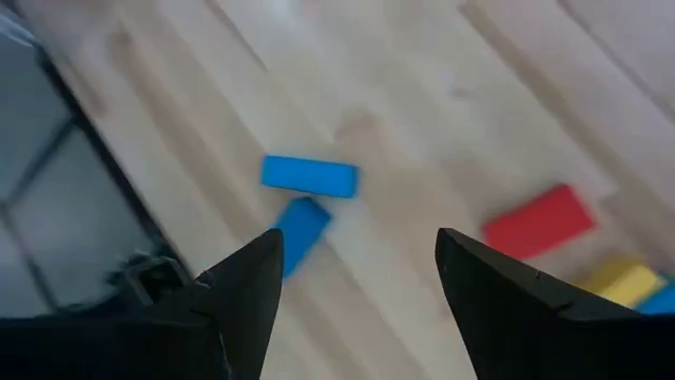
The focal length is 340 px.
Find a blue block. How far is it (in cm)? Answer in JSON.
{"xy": [317, 177], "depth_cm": 26.1}
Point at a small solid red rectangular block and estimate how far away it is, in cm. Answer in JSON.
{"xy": [552, 220], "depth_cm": 21.0}
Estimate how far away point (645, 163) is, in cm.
20.4
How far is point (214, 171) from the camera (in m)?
0.310
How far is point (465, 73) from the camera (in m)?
0.233
